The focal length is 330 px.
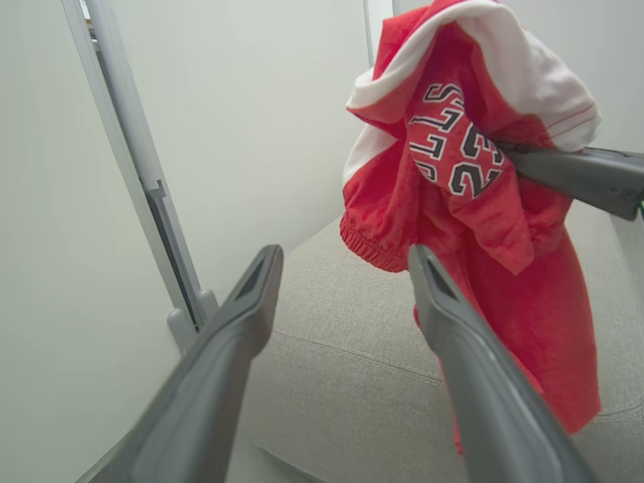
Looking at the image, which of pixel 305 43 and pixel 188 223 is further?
pixel 305 43

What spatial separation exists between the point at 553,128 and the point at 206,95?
74.1cm

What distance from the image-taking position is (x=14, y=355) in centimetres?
50.3

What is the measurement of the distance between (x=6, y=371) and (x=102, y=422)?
7.62 inches

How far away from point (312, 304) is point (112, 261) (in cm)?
39.9

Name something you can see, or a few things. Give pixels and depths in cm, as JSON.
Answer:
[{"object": "jersey", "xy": [463, 221], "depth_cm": 15.6}]

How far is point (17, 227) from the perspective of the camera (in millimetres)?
495

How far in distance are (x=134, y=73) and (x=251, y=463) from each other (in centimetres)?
75.2

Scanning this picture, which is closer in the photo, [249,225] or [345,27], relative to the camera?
[249,225]

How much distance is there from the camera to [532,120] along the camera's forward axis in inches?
5.42

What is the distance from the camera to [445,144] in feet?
0.455

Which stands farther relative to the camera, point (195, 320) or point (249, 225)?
point (249, 225)

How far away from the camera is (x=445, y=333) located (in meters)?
0.074

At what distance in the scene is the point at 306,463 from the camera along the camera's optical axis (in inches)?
18.08

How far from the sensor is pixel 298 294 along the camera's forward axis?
472mm

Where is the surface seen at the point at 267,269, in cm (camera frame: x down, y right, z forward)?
(0.8, -1.5, 9.4)

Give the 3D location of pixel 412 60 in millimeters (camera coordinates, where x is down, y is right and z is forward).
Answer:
(-72, 36, 124)

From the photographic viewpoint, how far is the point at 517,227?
0.486 feet
